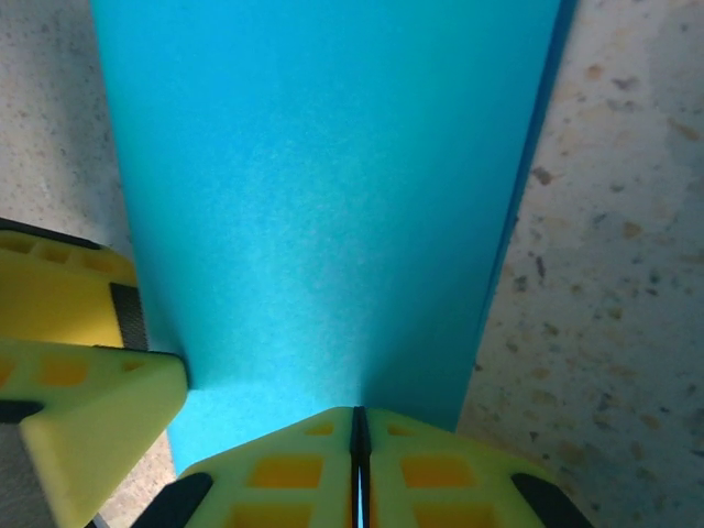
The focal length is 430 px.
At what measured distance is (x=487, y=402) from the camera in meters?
0.077

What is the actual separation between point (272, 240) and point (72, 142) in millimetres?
119

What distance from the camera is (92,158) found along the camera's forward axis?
0.504 feet

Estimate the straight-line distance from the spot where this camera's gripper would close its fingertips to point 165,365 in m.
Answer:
0.053

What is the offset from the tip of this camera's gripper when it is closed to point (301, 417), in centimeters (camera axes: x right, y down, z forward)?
(-1.4, 0.2, 1.3)

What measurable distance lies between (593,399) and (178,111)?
3.96 inches

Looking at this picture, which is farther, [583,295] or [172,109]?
[172,109]

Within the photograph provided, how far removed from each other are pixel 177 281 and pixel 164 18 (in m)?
0.063

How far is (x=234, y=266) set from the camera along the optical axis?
0.104 metres

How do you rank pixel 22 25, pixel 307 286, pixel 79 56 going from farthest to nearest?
pixel 22 25 → pixel 79 56 → pixel 307 286

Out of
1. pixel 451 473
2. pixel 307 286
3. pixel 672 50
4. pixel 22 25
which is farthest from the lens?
pixel 22 25

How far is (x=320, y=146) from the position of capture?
3.12 inches

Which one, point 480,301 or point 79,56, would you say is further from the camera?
point 79,56

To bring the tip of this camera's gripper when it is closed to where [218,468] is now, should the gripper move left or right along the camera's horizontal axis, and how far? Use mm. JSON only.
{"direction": "left", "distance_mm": 22}

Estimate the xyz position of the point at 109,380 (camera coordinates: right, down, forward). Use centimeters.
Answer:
(-5.5, 2.5, 9.5)

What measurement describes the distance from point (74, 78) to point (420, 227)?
0.458 feet

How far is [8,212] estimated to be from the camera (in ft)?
0.825

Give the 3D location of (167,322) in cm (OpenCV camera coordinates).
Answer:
(-5.3, 1.6, 12.3)

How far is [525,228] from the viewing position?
64 mm

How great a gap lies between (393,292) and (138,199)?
77mm

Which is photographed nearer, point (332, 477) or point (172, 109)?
point (332, 477)

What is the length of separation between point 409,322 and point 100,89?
0.125m

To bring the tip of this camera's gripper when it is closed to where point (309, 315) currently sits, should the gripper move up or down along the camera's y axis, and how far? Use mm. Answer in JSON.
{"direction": "up", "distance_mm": 24}

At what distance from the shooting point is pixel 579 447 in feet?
0.225

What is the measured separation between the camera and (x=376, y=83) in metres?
0.070

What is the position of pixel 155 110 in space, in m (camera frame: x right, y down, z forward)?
(-0.047, -0.038, 0.102)

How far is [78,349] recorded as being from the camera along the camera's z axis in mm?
101
